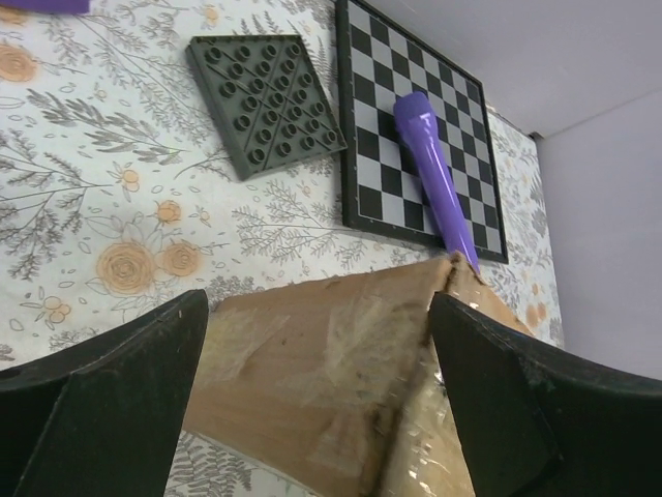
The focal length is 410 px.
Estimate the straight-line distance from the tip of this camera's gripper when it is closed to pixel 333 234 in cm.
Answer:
28.0

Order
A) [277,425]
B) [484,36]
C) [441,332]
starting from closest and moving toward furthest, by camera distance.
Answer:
1. [441,332]
2. [277,425]
3. [484,36]

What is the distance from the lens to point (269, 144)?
0.378m

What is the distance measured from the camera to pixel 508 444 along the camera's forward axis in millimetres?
88

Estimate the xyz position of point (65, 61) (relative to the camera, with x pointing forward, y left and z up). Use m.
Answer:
(0.299, 0.192, 0.142)

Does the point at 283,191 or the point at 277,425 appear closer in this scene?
the point at 277,425

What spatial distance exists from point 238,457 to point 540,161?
0.828m

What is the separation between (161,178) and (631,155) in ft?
2.628

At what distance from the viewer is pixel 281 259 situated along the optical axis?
0.380m

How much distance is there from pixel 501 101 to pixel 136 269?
2.328 feet

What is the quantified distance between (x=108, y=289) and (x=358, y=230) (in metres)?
0.258

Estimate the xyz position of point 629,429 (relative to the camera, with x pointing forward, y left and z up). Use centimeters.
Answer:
(5.4, -4.1, -2.4)

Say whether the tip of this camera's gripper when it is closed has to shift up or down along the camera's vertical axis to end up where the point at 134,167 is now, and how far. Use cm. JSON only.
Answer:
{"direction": "up", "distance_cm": 8.4}

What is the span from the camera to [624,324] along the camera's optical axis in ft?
2.251

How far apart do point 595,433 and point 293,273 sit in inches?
13.06

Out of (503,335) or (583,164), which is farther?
(583,164)

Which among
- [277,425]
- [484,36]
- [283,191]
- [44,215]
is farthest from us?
[484,36]

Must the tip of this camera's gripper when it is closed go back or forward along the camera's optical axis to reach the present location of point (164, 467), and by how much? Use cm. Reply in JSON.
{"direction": "back", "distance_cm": 3.9}

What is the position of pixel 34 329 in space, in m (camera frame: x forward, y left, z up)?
(0.254, 0.182, -0.049)

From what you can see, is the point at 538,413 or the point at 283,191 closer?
the point at 538,413

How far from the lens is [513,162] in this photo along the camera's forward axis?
2.417 ft

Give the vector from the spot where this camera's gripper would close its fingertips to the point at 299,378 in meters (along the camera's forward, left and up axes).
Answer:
(0.026, 0.009, -0.037)

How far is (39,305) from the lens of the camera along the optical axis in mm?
258

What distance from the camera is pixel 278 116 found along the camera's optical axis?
0.384 meters

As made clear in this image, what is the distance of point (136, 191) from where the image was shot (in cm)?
31.1

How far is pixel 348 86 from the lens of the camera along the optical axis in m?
0.461

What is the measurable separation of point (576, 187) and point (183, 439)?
0.817m
